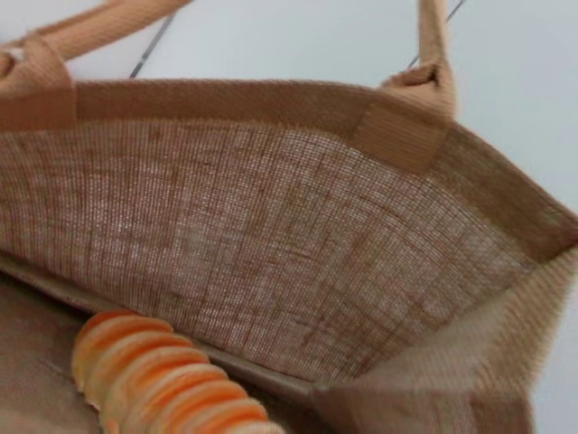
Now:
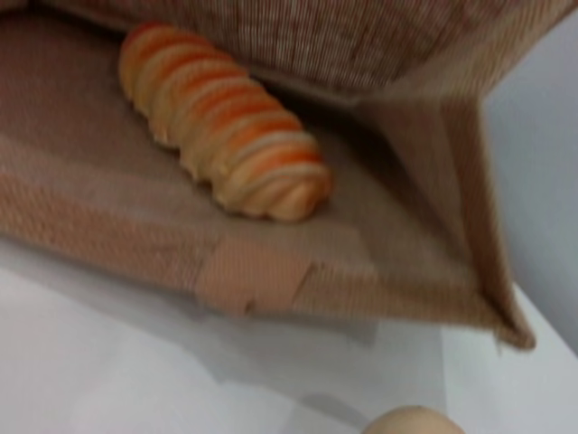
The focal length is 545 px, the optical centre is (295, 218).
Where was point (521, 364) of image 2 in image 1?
out of view
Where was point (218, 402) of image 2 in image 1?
out of view
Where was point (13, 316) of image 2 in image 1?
out of view
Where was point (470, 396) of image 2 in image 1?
out of view
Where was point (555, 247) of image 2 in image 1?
out of view
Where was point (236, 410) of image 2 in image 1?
out of view
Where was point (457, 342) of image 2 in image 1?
out of view
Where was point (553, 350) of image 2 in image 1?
out of view
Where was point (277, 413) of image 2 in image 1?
out of view
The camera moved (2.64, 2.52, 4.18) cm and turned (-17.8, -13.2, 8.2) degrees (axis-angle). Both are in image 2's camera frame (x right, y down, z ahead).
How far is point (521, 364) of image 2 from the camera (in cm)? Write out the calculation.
In image 1: out of view, so can't triangulate
Depth ≈ 27.2 cm
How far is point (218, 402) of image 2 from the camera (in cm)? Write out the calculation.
In image 1: out of view, so can't triangulate
Depth ≈ 20.0 cm
